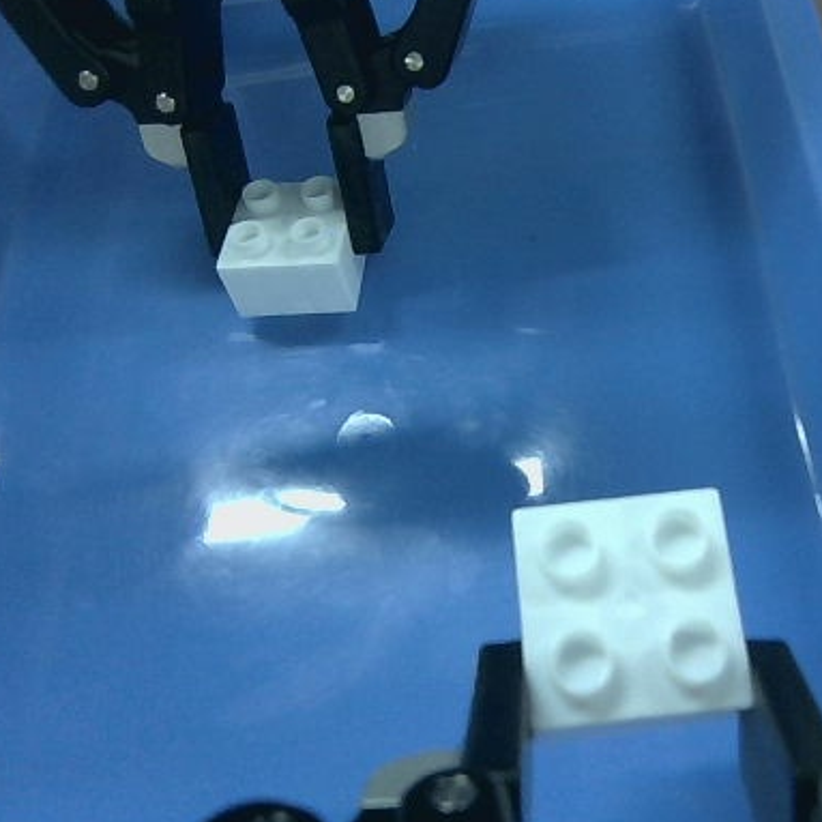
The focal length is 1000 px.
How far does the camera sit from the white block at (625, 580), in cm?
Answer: 14.2 centimetres
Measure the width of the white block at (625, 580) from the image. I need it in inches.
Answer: 1.2 inches
